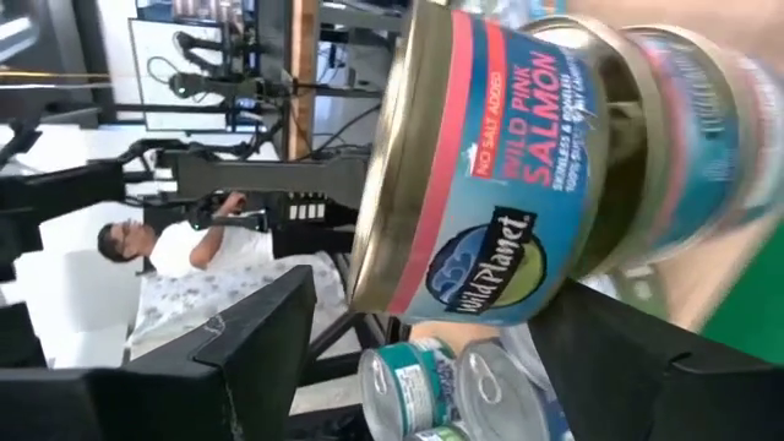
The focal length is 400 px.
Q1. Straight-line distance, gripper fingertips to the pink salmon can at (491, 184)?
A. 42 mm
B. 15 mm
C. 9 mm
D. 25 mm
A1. A

